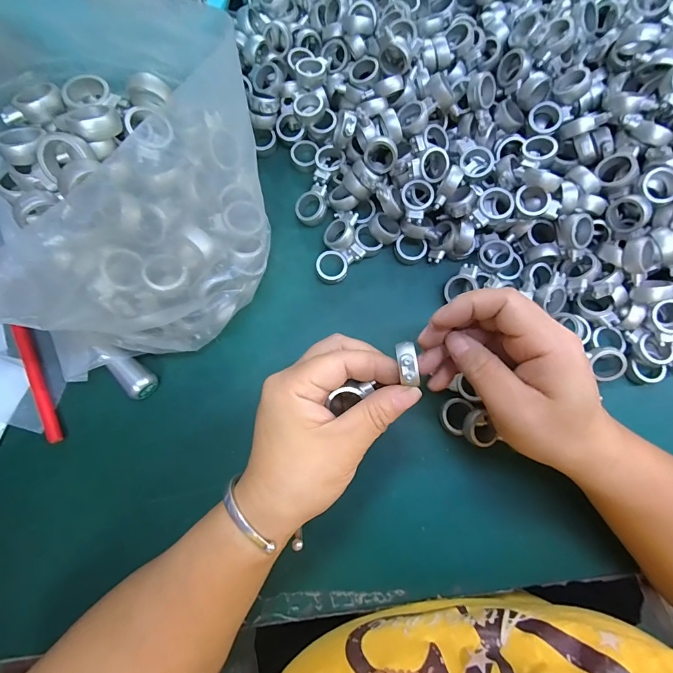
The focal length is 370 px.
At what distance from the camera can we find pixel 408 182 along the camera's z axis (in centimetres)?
29.4

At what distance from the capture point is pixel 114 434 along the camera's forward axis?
0.274m

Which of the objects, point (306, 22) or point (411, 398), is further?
point (306, 22)

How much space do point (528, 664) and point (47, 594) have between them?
0.305 metres

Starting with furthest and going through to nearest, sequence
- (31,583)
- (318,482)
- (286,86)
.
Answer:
(286,86) → (31,583) → (318,482)

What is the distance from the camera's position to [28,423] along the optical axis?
0.892 ft

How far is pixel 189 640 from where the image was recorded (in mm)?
193

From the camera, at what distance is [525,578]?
0.854 feet

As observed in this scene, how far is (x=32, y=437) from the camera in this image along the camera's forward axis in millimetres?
271

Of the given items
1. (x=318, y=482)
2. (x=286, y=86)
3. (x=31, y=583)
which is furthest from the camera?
(x=286, y=86)

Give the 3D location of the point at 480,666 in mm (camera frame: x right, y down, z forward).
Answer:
(75, 172, 194)

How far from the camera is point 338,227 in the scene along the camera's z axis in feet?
0.999

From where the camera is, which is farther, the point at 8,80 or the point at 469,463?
the point at 469,463

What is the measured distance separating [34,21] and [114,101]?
0.139 ft

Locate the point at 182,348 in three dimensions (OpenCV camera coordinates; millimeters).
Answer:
(-110, 8, 265)

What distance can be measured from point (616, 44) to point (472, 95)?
112 millimetres

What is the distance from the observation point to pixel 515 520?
0.872 ft

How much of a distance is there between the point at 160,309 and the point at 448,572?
0.264 m

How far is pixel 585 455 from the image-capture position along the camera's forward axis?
19.7 cm

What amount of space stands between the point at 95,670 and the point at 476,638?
0.199 m

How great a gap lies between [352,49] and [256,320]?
0.786ft

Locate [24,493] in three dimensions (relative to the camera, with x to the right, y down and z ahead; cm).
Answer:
(-22.6, 11.3, 26.8)

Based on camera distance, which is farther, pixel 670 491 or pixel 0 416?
pixel 0 416
